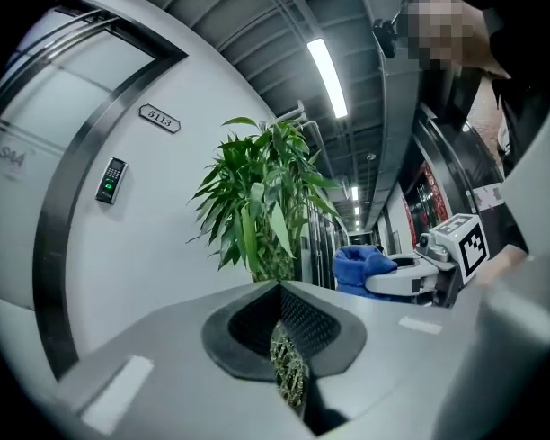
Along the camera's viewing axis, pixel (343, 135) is 2159 millimetres out.
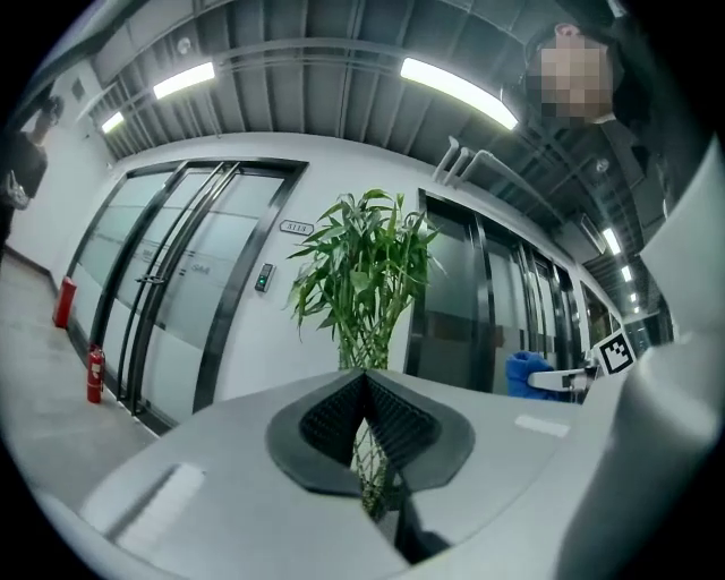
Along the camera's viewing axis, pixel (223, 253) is 1099 millimetres out.
